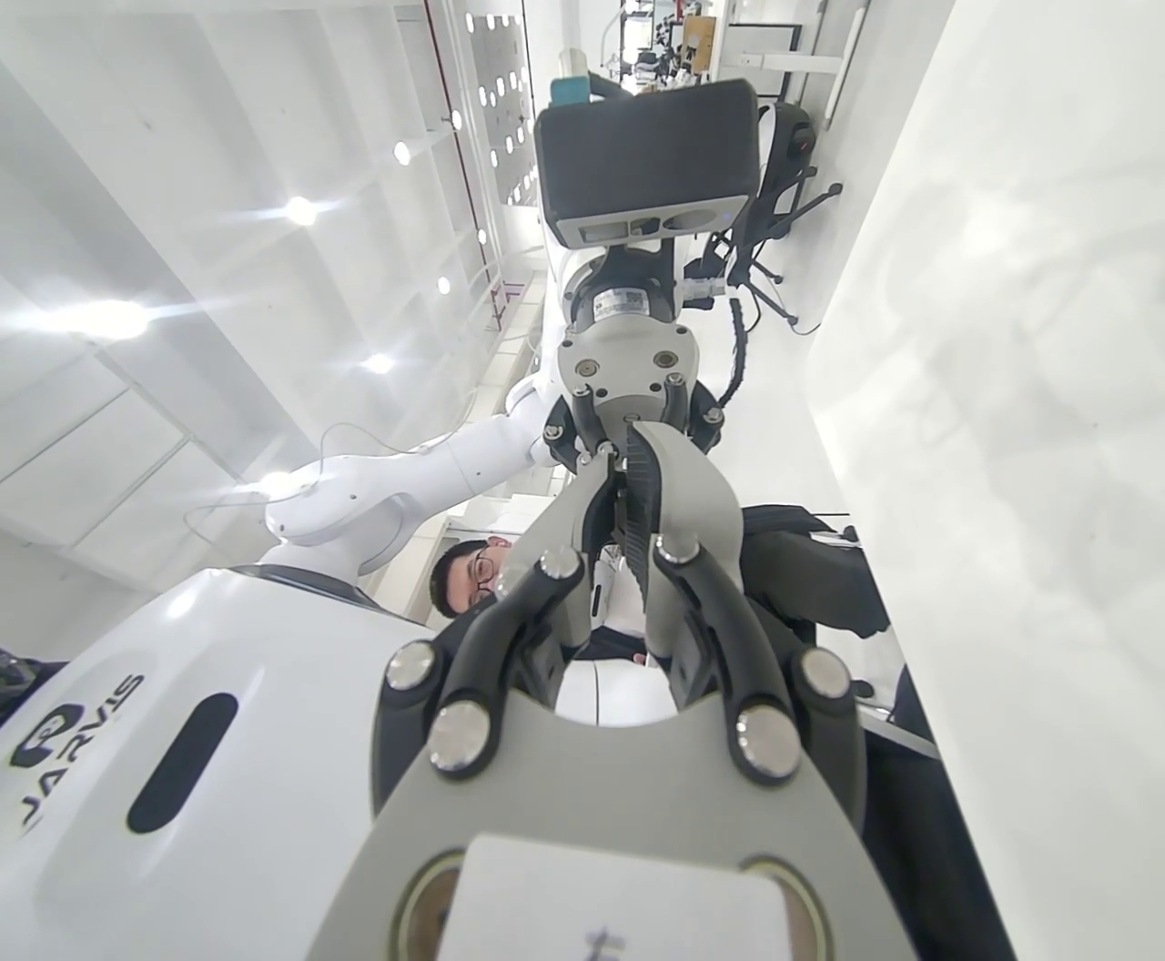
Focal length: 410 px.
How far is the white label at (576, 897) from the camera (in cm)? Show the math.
Actual size ~ 3.6 cm
Edges: (454, 897), (783, 897)
Size in pixels = 783 - 454 = 329 px
Depth = focal length * actual size / size in pixels = 410 * 3.6 / 329 = 4.5 cm
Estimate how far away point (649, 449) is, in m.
0.12
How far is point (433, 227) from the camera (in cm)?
545.8
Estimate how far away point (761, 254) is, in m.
3.04
